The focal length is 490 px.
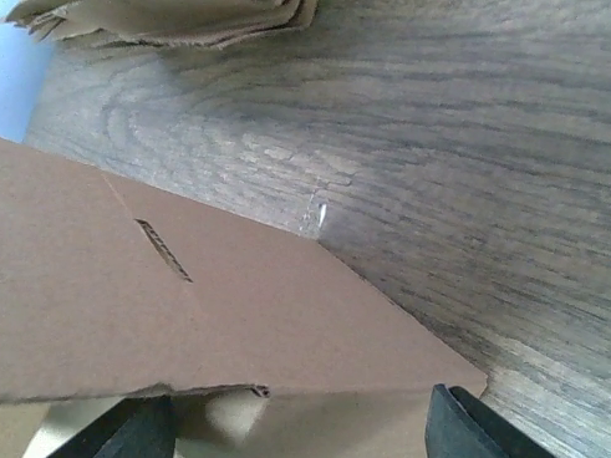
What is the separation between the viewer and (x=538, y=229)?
0.168 m

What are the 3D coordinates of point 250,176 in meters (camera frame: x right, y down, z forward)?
(-0.031, -0.030, 0.278)

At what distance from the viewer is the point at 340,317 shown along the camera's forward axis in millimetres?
148

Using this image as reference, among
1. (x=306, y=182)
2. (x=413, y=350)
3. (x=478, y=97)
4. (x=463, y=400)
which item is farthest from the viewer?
(x=306, y=182)

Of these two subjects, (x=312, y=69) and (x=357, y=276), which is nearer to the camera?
(x=357, y=276)

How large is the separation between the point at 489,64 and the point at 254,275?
0.423 feet

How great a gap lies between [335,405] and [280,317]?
0.028m

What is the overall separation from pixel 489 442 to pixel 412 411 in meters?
0.064

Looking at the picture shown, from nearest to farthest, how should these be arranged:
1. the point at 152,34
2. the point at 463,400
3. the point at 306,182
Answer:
the point at 463,400 → the point at 306,182 → the point at 152,34

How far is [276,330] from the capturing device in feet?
0.377

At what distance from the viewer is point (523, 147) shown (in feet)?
0.585

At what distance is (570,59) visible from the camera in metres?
0.174

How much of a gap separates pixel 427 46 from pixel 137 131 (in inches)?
9.90

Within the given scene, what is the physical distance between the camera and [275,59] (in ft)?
0.937

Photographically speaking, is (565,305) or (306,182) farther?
(306,182)

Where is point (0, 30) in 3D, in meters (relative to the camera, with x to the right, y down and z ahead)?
(-0.378, -0.246, 0.590)

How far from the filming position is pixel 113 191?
14.6 centimetres

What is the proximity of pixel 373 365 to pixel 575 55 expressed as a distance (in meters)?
0.132

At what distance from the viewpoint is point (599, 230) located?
0.512ft

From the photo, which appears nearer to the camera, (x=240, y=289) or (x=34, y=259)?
(x=34, y=259)

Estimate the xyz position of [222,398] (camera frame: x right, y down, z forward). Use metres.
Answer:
(-0.016, 0.032, 0.091)

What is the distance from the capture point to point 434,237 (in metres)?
0.194

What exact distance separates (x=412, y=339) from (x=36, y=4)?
49.0 centimetres
